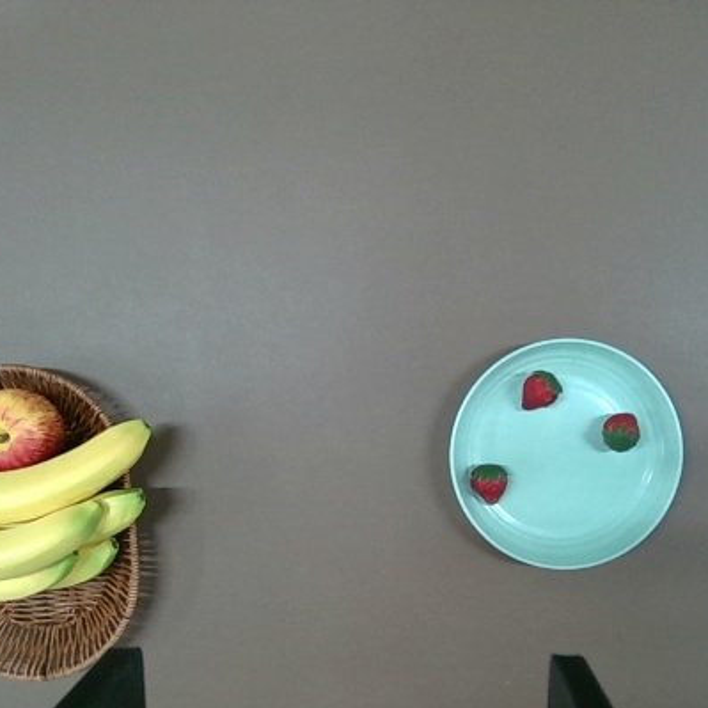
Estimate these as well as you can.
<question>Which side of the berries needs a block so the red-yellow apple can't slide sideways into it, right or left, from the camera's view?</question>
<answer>left</answer>
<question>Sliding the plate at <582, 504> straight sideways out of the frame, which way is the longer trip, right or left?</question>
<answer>left</answer>
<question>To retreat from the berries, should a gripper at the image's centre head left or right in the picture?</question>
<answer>left</answer>
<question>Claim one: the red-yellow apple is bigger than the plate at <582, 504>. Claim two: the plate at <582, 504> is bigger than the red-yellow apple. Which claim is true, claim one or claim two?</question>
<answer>claim two</answer>
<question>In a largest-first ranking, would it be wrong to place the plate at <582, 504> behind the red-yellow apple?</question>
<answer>yes</answer>
